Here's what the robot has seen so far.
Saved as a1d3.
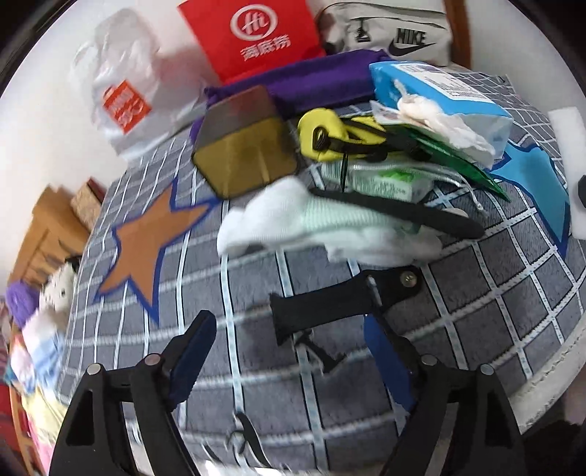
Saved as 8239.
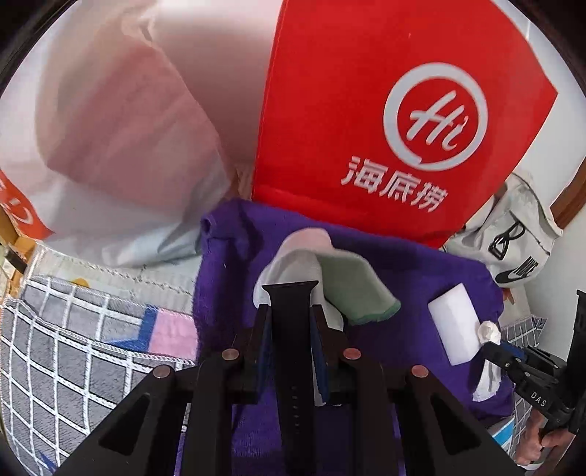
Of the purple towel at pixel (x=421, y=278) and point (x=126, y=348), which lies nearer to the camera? point (x=126, y=348)
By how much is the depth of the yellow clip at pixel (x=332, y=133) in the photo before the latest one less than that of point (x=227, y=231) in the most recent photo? 3.2 centimetres
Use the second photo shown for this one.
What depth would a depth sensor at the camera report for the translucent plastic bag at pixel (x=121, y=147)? about 7.5 centimetres
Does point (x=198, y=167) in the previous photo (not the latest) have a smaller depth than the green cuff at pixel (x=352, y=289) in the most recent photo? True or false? false
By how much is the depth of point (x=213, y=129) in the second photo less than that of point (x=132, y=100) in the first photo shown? 11.3 centimetres
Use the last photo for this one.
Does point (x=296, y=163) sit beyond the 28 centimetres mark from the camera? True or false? false
